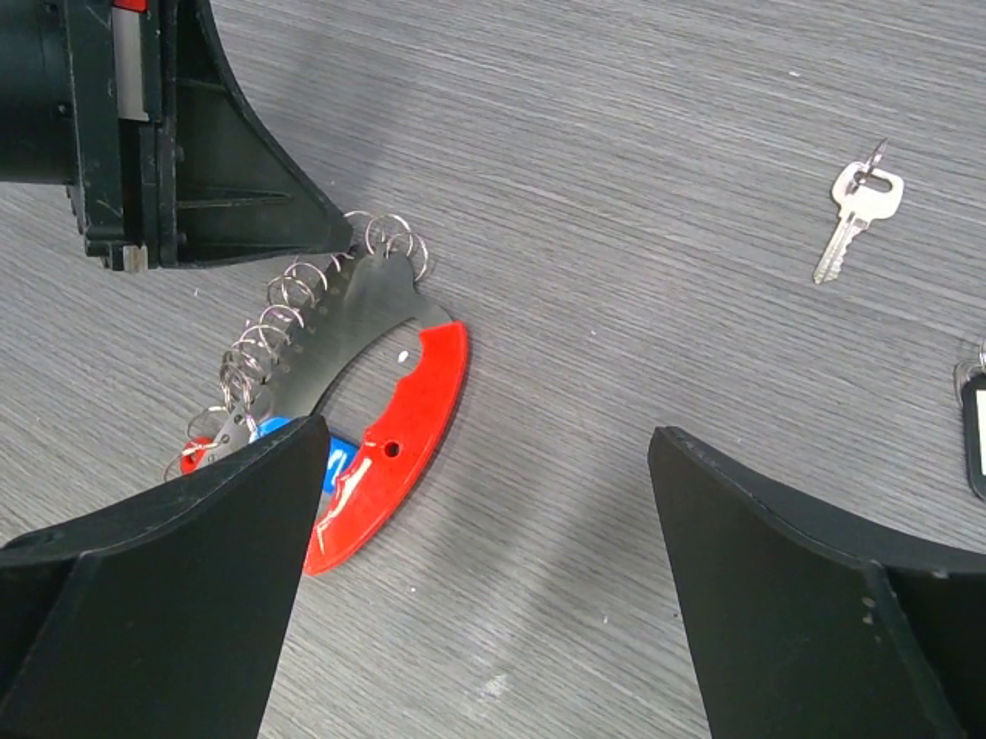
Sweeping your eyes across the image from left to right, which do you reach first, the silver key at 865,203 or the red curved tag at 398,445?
the red curved tag
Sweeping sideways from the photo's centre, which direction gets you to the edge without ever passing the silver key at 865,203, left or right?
left
